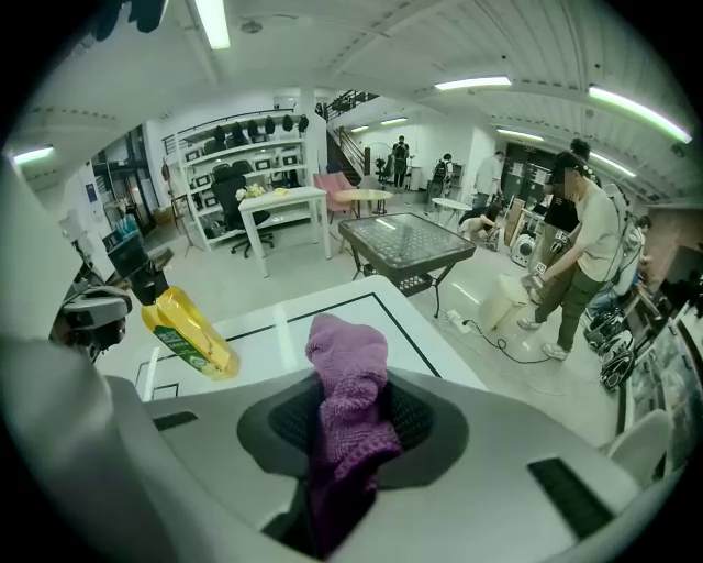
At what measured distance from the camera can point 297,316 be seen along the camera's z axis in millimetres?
279

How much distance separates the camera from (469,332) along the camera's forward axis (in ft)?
3.78

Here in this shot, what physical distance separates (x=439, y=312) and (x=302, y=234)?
228.6cm

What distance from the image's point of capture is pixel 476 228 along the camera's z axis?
2304 mm

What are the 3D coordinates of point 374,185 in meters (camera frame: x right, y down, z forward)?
(0.334, -1.864, 2.842)

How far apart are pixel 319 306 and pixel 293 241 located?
239.8 cm

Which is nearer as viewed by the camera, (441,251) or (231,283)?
(441,251)

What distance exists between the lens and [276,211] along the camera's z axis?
300.2 cm

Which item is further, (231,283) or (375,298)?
(231,283)

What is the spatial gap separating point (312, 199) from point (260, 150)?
6.125ft

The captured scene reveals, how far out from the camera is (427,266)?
69.4cm

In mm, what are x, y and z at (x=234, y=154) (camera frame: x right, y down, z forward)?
(-1940, -2070, 1882)

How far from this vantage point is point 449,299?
4.726ft

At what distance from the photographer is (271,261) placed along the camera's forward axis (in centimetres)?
199.9

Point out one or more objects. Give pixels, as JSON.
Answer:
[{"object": "bottle", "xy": [189, 330]}, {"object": "cloth", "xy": [349, 379]}]

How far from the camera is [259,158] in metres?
1.95

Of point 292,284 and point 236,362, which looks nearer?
point 236,362

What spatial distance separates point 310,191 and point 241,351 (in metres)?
1.70
